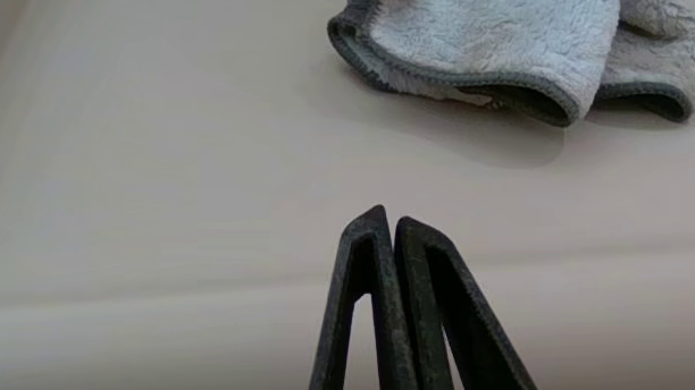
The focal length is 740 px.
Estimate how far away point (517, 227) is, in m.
0.24
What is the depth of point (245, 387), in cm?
20.3
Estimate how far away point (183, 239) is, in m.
0.23
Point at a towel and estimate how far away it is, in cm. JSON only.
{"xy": [542, 28], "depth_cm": 26.0}
